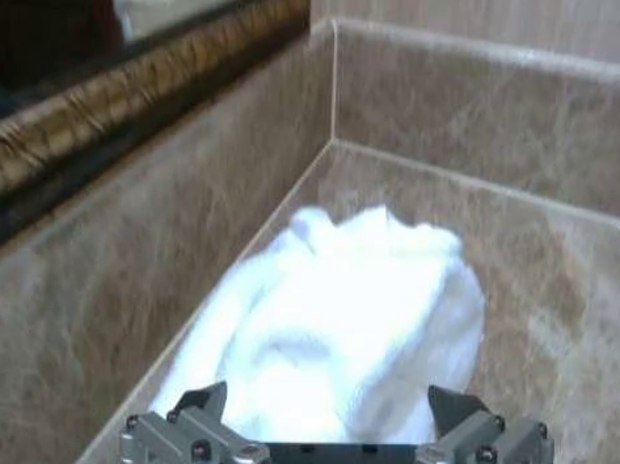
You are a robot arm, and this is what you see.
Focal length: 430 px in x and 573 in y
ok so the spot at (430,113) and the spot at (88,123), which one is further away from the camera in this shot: That's the spot at (430,113).
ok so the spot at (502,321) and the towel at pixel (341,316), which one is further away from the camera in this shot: That's the spot at (502,321).
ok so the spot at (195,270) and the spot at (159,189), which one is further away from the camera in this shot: That's the spot at (195,270).
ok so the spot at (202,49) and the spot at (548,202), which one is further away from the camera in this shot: That's the spot at (548,202).
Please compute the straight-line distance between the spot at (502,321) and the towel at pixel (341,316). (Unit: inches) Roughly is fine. About 8 inches, straight-line.
